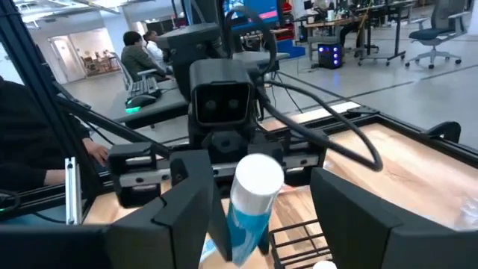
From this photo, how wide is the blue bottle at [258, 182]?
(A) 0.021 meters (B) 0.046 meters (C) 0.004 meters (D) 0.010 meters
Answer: A
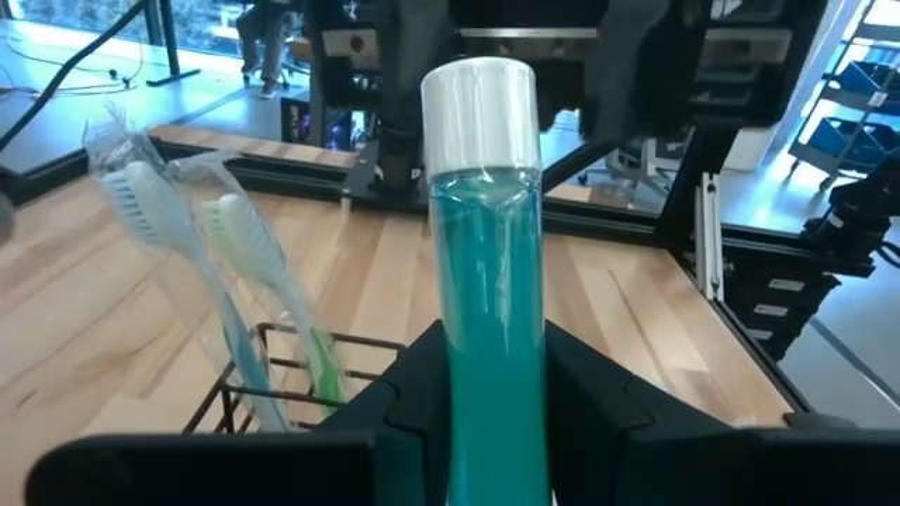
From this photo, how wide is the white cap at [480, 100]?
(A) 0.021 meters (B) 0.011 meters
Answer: A
